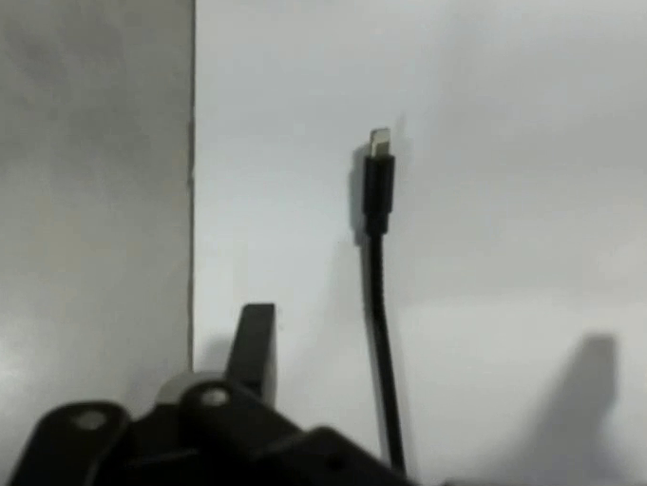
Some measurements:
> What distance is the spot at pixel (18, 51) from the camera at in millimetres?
Approx. 187 millimeters
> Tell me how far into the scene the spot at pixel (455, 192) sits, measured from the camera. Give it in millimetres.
Approx. 178 millimeters
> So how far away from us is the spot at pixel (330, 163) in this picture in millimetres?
Approx. 180 millimeters
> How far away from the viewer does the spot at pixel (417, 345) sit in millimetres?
Approx. 185 millimeters
